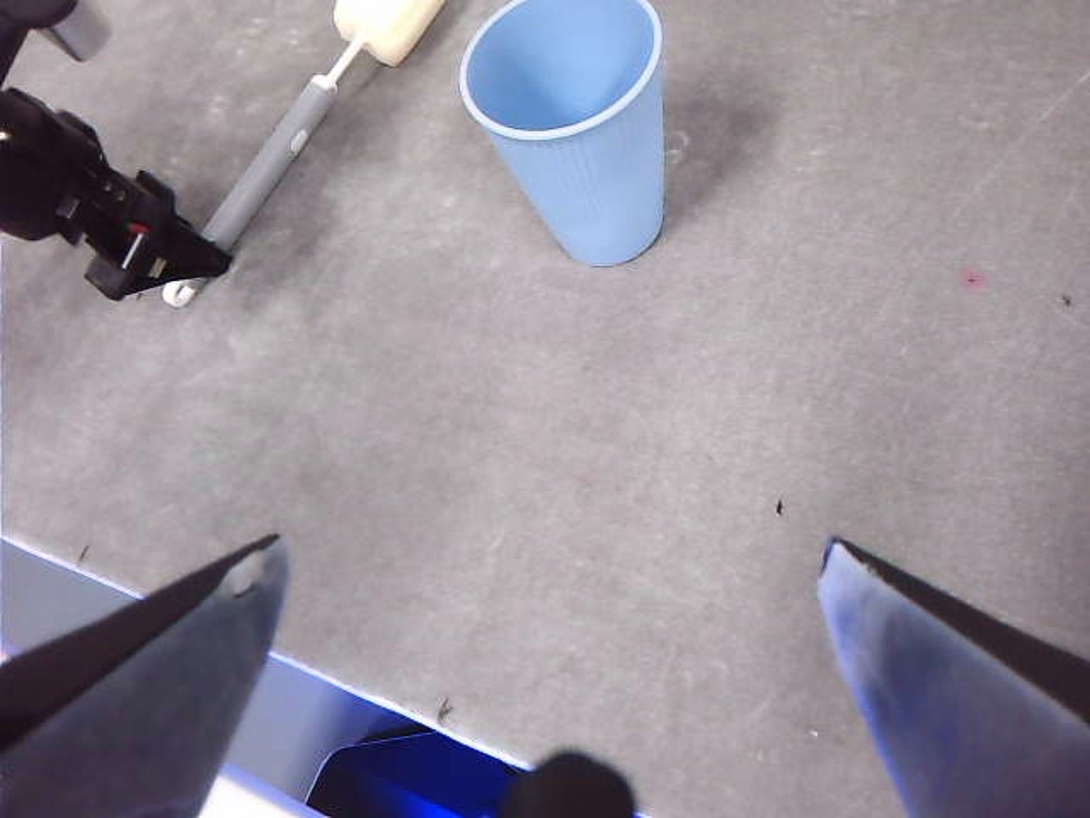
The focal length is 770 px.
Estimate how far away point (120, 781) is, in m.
0.083
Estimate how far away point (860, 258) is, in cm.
35.4
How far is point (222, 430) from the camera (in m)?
0.407
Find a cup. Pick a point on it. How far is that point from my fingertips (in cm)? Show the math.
Where the fingertips would meet: pixel (557, 554), depth ≈ 13.4 cm
Cup: pixel (562, 75), depth ≈ 35.4 cm
Forward = object depth - fingertip depth = 35.4 - 13.4 = 22.0 cm
Right of the fingertips ≈ 0.2 cm
Down from the fingertips ≈ -17.8 cm
Total distance = sqrt(forward^2 + right^2 + down^2) = sqrt(22.0^2 + 0.2^2 + (-17.8)^2) = 28.3 cm
